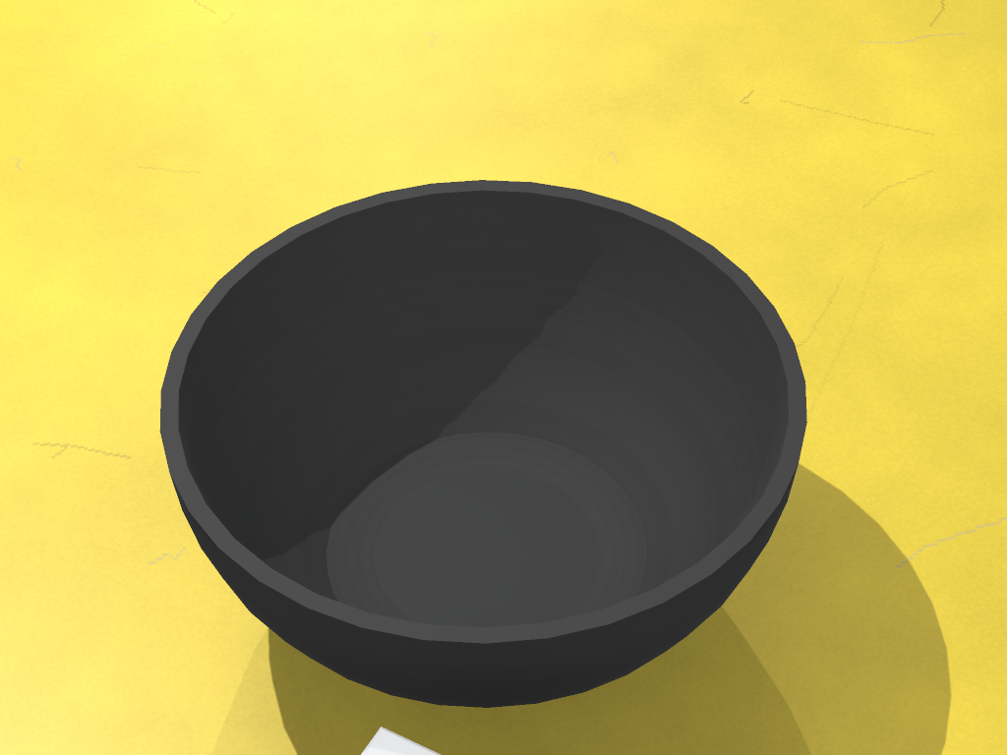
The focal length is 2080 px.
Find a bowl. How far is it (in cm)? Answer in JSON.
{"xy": [484, 437], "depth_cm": 39.8}
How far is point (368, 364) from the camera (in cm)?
39.4
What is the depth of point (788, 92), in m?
0.48
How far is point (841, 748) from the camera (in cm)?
35.3
